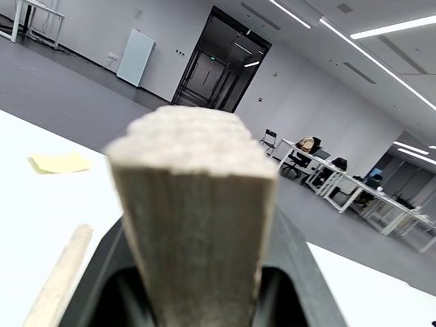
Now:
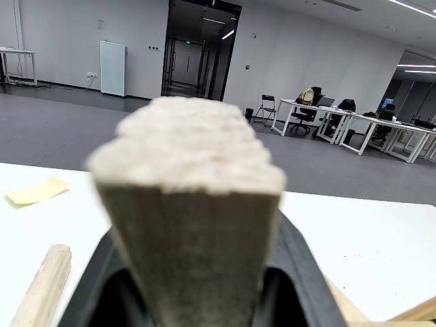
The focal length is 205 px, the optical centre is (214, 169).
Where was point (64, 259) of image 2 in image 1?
[89, 240]
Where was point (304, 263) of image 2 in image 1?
on the gripper
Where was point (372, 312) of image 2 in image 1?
out of view
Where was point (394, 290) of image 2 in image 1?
out of view
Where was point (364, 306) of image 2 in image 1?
out of view
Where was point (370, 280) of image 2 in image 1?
out of view
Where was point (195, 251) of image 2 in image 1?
on the gripper
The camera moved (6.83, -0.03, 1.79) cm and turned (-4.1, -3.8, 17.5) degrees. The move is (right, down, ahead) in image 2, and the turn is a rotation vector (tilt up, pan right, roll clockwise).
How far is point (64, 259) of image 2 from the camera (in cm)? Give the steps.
Same point in image 1: (89, 240)
Lens distortion: small
Without the rotation = (89, 240) rotated by (4.1, 3.8, -17.5) degrees = (133, 252)
Disparity in x = 133 - 64 = 69 px
Pixels from centre = 133 - 214 = -81 px
Depth = (focal length * move right - pixels from centre * move ahead) / disparity = (205 * 6.83 - (-81) * 1.79) / 69 = (1400.15 - (-144.99)) / 69 = 1545.14 / 69 = 22.4 cm
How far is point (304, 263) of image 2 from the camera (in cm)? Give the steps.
Same point in image 1: it moves with the camera, so can't triangulate
Depth ~ 5.5 cm
